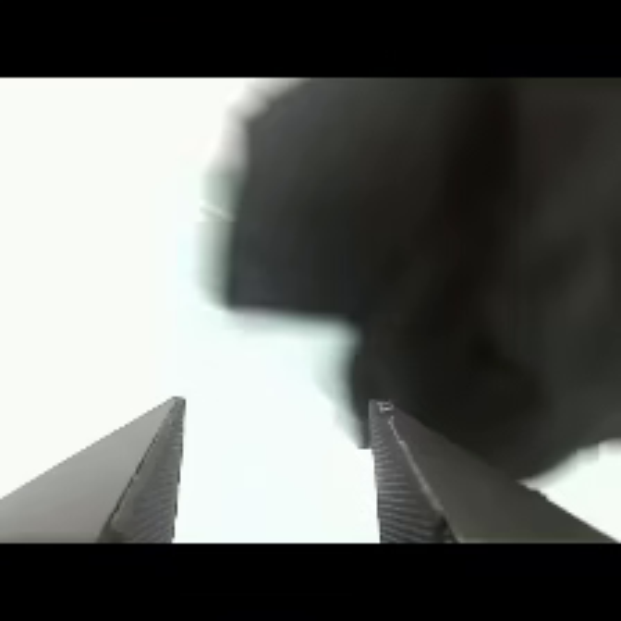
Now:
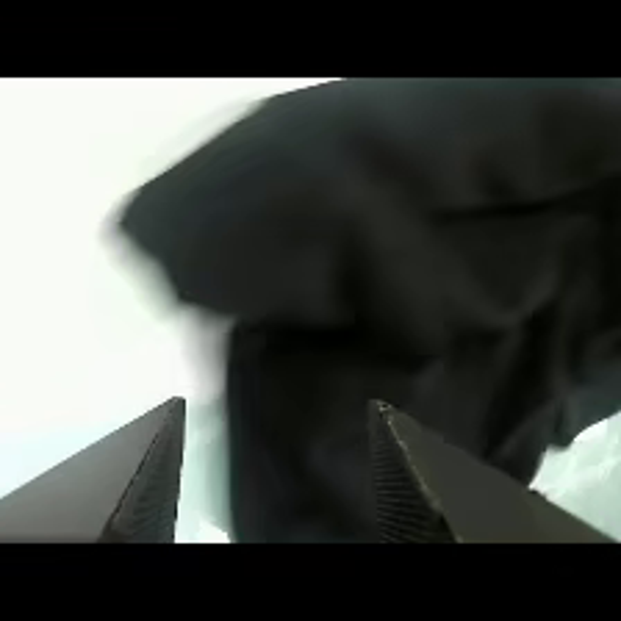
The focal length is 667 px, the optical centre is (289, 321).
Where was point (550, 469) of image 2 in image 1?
out of view
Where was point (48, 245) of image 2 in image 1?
out of view
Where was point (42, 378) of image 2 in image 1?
out of view
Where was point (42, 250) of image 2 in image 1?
out of view
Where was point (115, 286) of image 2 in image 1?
out of view
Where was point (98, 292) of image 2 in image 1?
out of view
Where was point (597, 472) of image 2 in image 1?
out of view
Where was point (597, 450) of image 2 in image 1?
out of view
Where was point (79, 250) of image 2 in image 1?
out of view
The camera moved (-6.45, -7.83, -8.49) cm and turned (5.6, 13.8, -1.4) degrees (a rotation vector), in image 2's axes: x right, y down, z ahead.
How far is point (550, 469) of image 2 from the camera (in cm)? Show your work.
In image 1: out of view, so can't triangulate
Depth by eye: about 55.5 cm
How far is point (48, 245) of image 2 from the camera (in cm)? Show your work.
In image 1: out of view, so can't triangulate
Depth by eye: about 28.4 cm
